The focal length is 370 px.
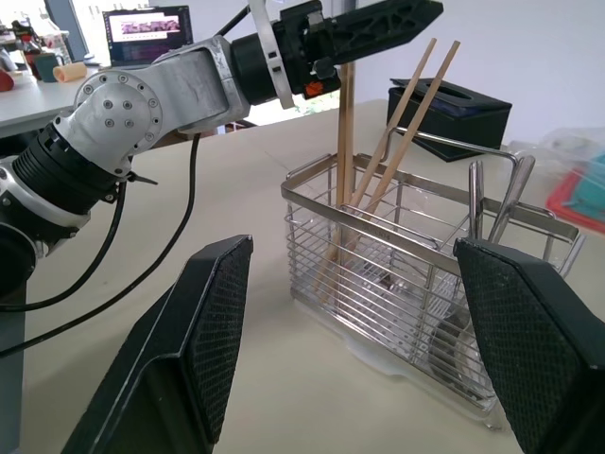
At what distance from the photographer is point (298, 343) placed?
0.332m

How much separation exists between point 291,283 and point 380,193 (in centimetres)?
12.9

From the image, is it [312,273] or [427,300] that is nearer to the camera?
[427,300]

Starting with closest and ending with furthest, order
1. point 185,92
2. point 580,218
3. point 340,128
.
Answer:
point 185,92 → point 340,128 → point 580,218

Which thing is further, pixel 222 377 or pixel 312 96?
pixel 312 96

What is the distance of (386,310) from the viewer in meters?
0.293

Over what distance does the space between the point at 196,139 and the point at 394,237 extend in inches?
7.00

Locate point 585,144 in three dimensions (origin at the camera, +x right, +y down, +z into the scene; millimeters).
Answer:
(408, -119, 526)

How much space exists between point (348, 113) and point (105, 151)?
0.653ft

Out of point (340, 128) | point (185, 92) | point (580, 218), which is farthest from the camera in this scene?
point (580, 218)

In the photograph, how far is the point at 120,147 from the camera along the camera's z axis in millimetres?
240

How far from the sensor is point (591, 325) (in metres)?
0.060

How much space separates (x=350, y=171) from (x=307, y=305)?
0.443 ft

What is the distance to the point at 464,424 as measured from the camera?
0.266 m

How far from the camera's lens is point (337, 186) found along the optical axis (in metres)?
0.332

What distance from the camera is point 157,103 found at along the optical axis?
0.237 m

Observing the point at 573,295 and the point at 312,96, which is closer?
the point at 573,295

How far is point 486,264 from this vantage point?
0.084m

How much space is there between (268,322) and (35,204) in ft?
0.690

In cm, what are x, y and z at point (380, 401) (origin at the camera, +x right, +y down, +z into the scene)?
(6.3, 13.3, 28.4)

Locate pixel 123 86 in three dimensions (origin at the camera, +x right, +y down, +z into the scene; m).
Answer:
(-0.107, -0.086, 0.226)

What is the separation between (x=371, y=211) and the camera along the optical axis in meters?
0.308

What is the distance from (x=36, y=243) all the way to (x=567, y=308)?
0.943 feet
